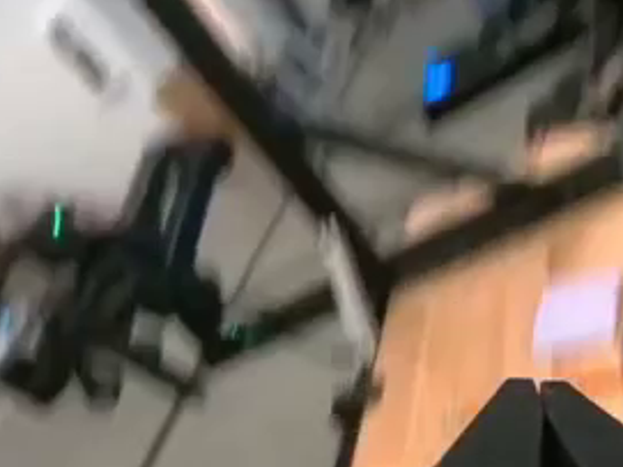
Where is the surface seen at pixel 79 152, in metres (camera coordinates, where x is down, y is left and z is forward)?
(-0.539, 1.538, 5.609)

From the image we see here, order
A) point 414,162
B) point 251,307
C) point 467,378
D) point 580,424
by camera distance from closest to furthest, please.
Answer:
1. point 580,424
2. point 467,378
3. point 414,162
4. point 251,307

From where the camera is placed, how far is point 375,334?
0.787 m

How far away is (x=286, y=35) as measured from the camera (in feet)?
21.188

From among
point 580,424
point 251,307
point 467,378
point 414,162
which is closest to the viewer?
point 580,424

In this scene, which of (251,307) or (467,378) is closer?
(467,378)

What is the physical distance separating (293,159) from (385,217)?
17.5cm

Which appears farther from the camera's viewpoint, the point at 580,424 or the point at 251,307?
the point at 251,307

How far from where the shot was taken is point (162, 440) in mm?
2884

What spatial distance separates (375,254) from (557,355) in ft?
0.972

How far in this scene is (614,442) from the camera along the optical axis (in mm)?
76

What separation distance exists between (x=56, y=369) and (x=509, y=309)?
0.464 m

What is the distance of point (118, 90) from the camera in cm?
566.9

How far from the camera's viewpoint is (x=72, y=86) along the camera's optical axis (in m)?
5.564

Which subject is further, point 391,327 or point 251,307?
point 251,307

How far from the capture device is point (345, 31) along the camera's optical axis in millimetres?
6288

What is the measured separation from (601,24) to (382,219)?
41.7cm

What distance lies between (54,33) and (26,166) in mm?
905

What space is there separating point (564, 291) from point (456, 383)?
129mm

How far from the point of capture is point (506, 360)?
24.50 inches

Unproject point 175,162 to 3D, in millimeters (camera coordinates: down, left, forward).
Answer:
(-90, 166, 1024)

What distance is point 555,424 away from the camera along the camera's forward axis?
0.083 meters

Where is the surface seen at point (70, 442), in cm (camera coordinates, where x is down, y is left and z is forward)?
(90.9, 101.1, 344.4)
